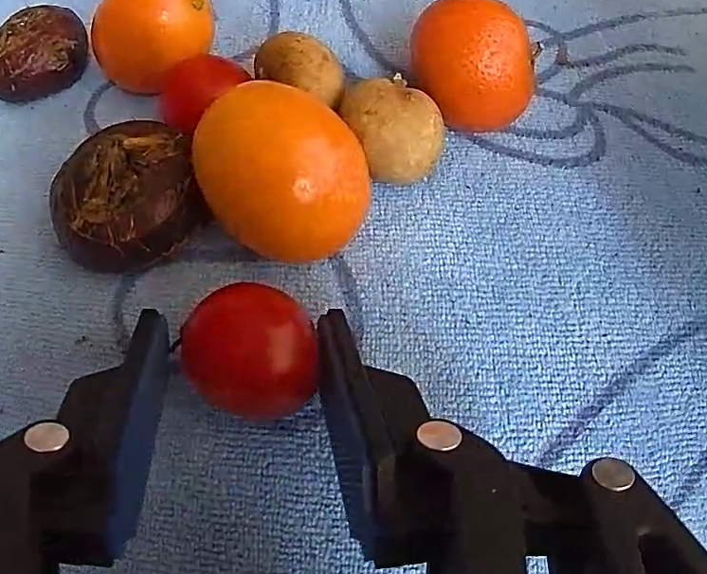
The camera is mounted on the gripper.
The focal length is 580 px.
Taking depth into account, pixel (619, 449) and pixel (568, 257) are two inches apart.
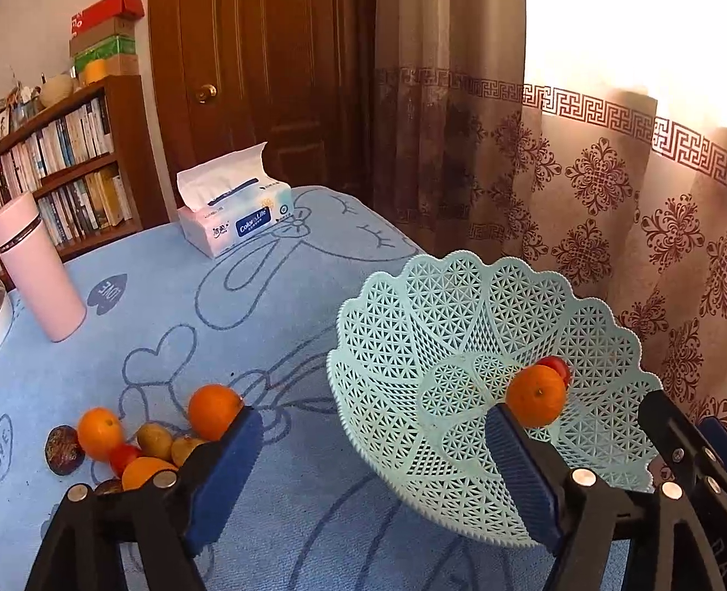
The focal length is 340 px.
Taking depth into account, pixel (333, 97) and pixel (256, 289) are forty-one inches apart.
